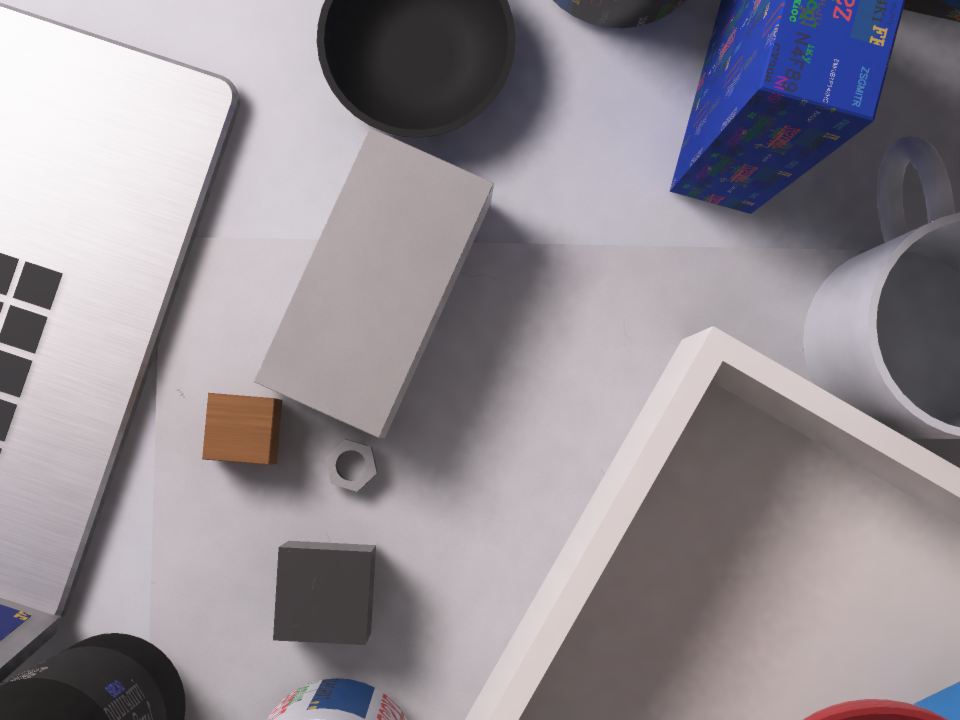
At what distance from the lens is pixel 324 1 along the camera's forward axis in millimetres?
600

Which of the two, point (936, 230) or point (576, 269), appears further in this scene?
point (576, 269)

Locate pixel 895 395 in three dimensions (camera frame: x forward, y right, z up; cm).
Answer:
(52.4, 14.8, -1.3)

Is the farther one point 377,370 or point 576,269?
point 576,269

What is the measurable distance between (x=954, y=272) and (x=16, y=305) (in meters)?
0.392

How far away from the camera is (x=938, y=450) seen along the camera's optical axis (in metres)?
0.621

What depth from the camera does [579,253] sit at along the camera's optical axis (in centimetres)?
62.3

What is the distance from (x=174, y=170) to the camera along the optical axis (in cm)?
61.1

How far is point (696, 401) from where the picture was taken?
54.5cm

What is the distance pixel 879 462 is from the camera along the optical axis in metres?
0.573

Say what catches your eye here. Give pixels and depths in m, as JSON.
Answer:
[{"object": "mug", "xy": [902, 309], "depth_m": 0.620}, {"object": "cube", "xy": [324, 592], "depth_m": 0.577}]

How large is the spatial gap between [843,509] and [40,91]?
0.377 meters

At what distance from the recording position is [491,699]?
56.3 cm

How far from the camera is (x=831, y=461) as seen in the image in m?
0.617

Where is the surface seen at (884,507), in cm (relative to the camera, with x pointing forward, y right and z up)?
(61.7, 16.9, -6.2)

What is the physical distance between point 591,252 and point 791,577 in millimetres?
160

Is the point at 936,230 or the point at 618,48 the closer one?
the point at 936,230

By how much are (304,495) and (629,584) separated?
0.141m
